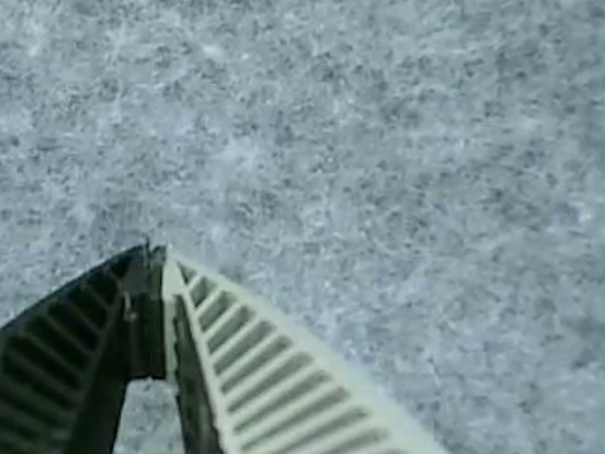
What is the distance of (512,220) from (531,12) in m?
0.032

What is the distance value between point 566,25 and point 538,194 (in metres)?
0.026

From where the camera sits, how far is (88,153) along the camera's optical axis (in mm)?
130

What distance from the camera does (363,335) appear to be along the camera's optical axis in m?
0.137

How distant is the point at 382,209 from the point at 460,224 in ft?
0.040

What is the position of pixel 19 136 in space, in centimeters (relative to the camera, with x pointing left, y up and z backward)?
(4.5, 1.4, -12.9)

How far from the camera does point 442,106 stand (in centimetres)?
13.1

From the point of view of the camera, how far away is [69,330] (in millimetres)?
108

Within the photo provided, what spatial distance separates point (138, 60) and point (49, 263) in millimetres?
36

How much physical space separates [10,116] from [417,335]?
0.073 m

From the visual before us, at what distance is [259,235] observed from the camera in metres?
0.134

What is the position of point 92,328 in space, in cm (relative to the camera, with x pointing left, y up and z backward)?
(2.7, -1.3, -10.9)

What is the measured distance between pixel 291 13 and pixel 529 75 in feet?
0.122

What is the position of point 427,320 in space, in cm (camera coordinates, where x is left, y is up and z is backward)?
(-1.9, -1.4, -13.7)

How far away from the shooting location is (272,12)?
12.7cm

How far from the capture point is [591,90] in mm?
132

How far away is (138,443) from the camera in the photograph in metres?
0.139

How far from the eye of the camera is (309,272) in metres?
0.135
